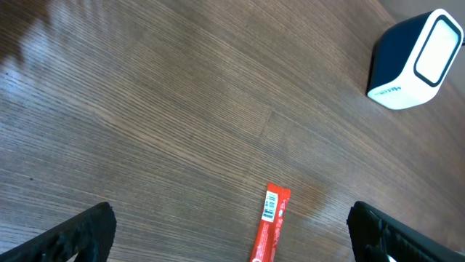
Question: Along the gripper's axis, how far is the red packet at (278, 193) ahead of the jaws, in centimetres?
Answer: 15.1cm

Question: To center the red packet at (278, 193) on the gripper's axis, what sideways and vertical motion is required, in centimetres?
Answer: Right: 5.5cm / down: 12.0cm

